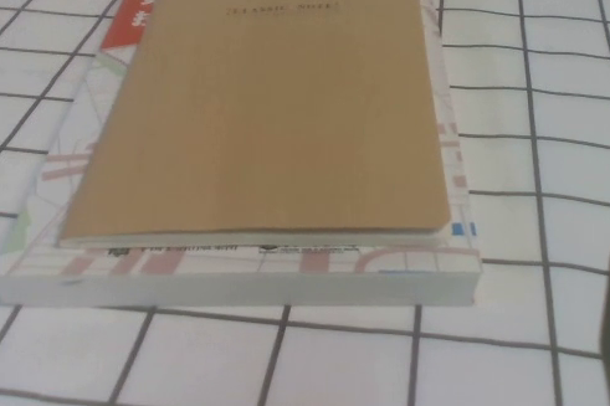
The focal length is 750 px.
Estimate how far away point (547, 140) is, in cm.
35.1
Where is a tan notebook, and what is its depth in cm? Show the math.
Location: (270, 122)
Edges: (114, 105), (432, 102)
Apparent span = √((432 − 114)² + (105 − 102)²) = 318 px
Physical span ≈ 13.9 cm
Depth = focal length × physical span ÷ apparent span = 750 × 13.9 ÷ 318 = 32.8 cm
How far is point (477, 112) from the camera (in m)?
0.367
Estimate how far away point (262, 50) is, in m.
0.355
